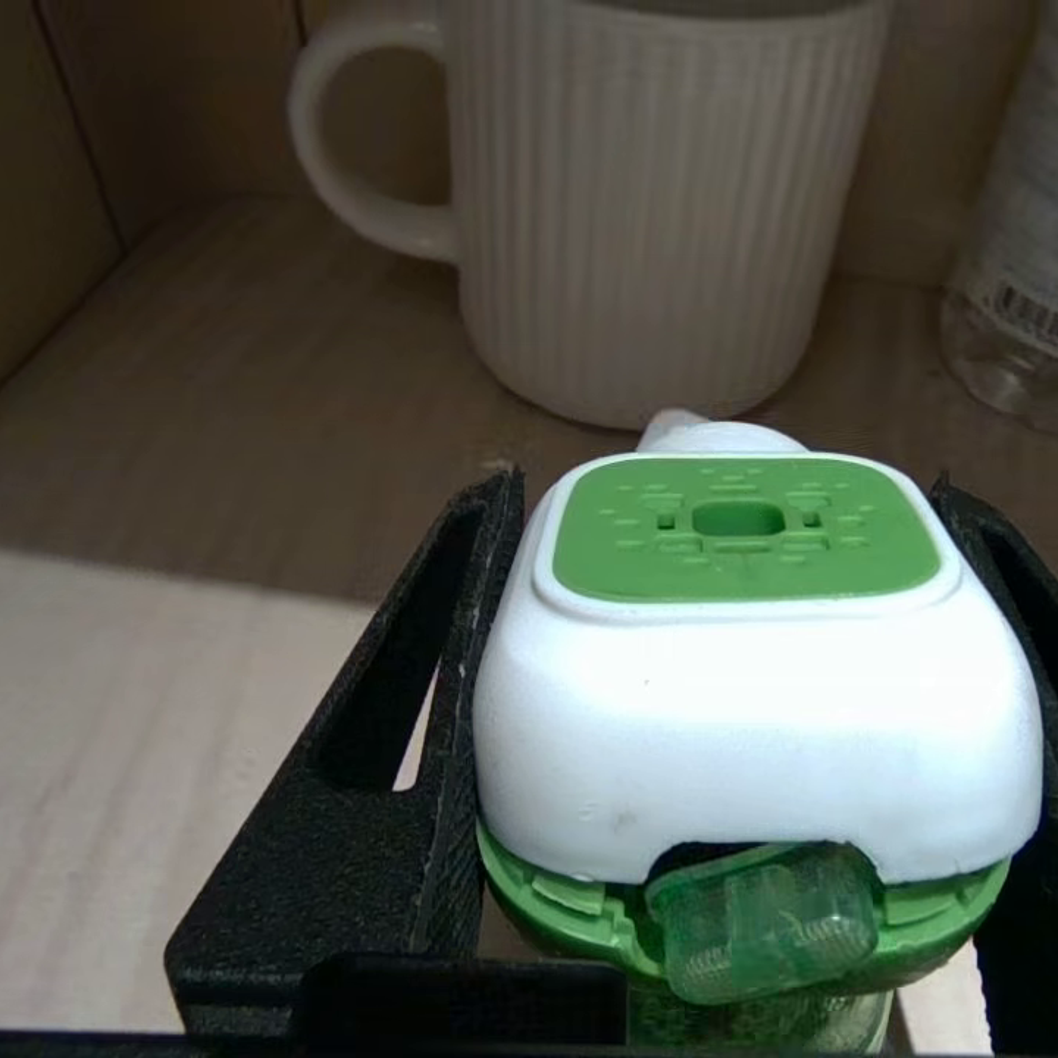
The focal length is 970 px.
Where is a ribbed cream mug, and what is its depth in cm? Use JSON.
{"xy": [654, 115], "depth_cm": 17.9}
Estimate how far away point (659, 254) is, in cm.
19.9
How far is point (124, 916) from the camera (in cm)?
14.4
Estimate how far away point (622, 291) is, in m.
0.206
